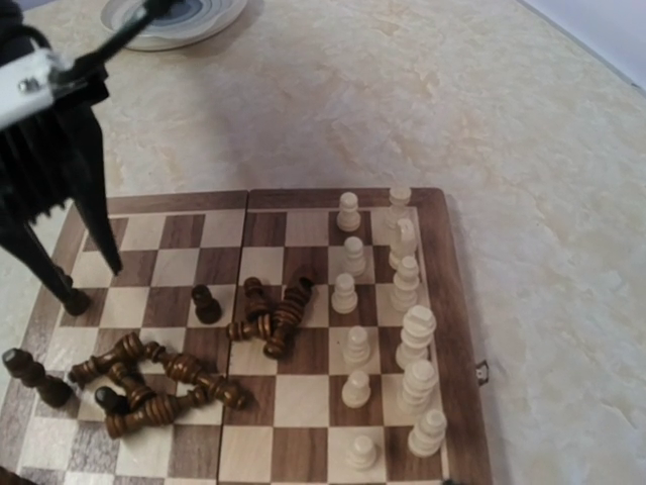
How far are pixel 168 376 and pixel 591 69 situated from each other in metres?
0.52

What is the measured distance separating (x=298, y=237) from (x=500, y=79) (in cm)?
29.5

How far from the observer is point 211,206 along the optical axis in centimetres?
37.2

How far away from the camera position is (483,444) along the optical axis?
26.0 centimetres

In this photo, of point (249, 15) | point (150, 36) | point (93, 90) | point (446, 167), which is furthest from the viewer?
point (249, 15)

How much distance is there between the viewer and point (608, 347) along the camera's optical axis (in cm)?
31.4

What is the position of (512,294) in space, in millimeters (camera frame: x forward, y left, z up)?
(343, -134, -36)

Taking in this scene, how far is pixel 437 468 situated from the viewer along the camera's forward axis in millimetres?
253

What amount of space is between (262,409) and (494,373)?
0.476 feet

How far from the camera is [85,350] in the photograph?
304mm

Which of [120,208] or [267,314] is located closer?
[267,314]

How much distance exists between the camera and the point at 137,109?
0.49 meters

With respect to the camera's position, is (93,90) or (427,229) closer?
(93,90)

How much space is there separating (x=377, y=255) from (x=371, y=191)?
5.7cm

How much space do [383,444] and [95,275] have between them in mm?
220

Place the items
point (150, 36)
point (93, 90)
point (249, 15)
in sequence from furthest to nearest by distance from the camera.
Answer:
point (249, 15) → point (150, 36) → point (93, 90)

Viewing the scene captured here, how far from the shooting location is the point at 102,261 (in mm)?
347

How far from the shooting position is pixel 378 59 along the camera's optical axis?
52.2 centimetres

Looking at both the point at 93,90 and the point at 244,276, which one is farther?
the point at 244,276

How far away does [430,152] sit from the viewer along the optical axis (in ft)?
1.42

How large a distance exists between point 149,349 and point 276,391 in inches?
3.05

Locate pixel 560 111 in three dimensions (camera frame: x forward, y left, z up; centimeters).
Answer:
(46.1, -23.4, 12.6)

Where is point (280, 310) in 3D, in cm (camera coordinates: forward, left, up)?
(29.8, 2.2, -3.9)
